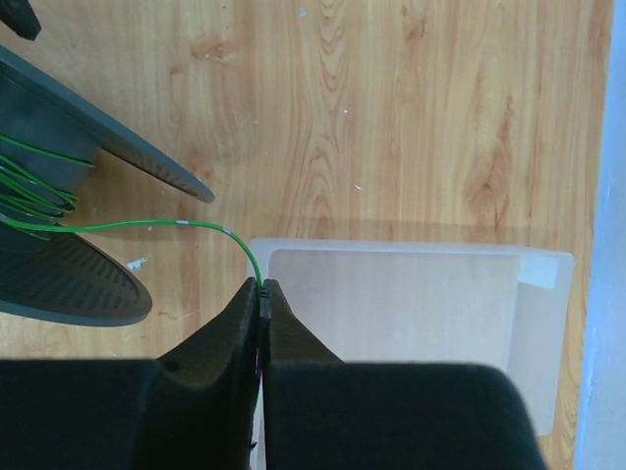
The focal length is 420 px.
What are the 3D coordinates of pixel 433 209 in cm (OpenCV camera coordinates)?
(11.1, -2.3, 40.2)

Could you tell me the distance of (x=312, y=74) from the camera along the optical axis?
340 mm

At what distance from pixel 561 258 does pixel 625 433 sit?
0.756 feet

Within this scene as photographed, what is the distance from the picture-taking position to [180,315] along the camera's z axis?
0.320 metres

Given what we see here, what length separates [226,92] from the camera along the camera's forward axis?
315 millimetres

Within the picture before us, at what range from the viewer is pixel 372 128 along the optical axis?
36.7cm

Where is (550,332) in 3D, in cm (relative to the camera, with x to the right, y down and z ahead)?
(22.4, 9.3, 41.7)

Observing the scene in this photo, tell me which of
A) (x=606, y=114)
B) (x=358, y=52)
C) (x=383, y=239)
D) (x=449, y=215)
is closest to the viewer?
(x=358, y=52)

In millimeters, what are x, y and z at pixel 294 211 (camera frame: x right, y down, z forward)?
(-16, -19, 347)

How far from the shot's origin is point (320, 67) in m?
0.342

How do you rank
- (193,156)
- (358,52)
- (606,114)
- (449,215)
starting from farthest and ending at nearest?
1. (606,114)
2. (449,215)
3. (358,52)
4. (193,156)

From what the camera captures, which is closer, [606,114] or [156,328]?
[156,328]

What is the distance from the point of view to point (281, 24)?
0.326m

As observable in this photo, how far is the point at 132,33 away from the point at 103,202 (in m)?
0.120

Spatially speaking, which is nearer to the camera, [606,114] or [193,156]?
[193,156]

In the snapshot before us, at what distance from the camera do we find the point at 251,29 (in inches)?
12.47

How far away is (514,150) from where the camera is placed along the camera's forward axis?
1.416ft

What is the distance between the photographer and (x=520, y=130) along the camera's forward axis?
432 millimetres

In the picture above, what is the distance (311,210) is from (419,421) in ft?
1.060

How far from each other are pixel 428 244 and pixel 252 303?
12.23 inches

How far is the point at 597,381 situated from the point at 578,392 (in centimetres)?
2.4

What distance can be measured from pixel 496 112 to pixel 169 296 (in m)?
0.344

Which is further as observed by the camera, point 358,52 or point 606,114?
point 606,114
